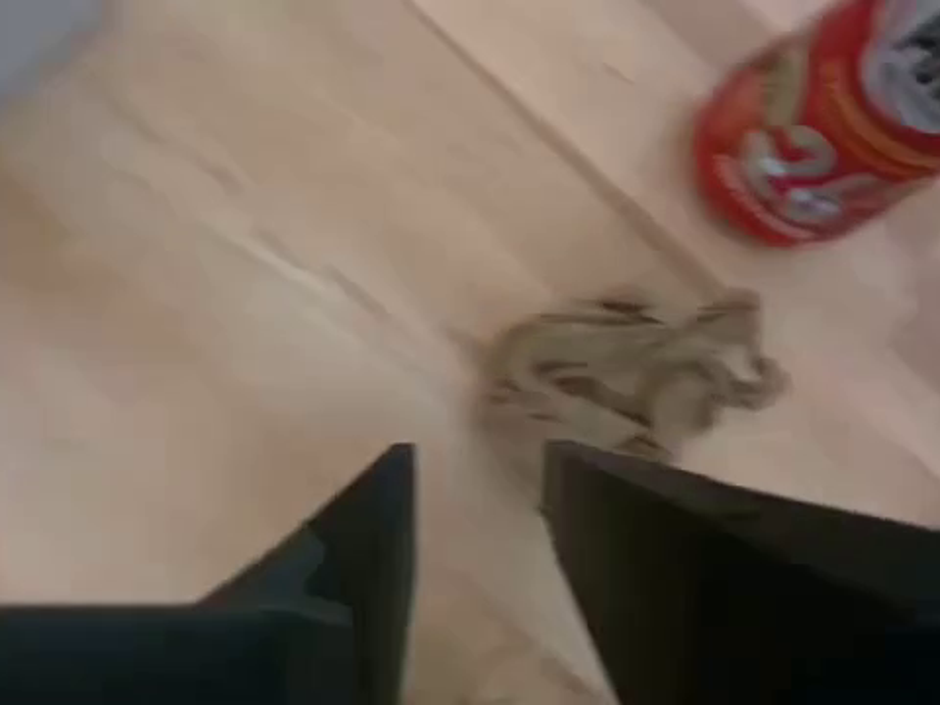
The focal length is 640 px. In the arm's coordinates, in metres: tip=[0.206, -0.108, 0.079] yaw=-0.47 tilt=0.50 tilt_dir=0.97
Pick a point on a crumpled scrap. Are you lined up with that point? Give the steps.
Crumpled scrap: pixel (631, 363)
Spot straight below the gripper: (430, 453)
Gap right in the image ≈ 0.064 m
Gap up in the image ≈ 0.029 m
Image right, in the arm's axes = (cos(yaw), sin(yaw)) = (cos(-0.47), sin(-0.47)) = (0.892, -0.453)
Image up, in the arm's axes = (-sin(yaw), cos(yaw)) = (0.453, 0.892)
Move = gap right * image right + gap up * image up = 0.064 * (0.892, -0.453) + 0.029 * (0.453, 0.892) = (0.070, -0.003) m
New position = tip + move = (0.206, -0.108) + (0.070, -0.003) = (0.276, -0.111) m
Length of the move = sqrt(0.070^2 + (-0.003)^2) = 0.070 m
Lined up (within 0.02 m)? 0.070 >= 0.02, so no
